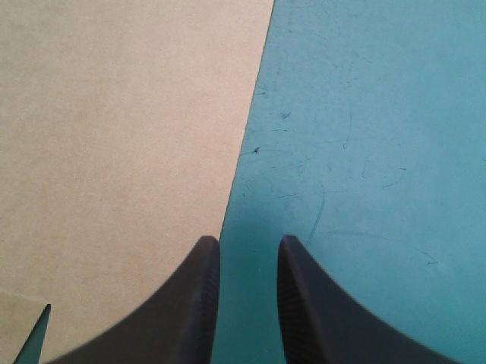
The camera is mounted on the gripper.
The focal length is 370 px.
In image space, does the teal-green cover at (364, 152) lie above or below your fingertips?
Above.
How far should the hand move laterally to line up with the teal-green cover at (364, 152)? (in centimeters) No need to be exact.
9 cm to the right.
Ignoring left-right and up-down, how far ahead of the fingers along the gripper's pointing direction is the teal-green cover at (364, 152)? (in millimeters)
151 mm.
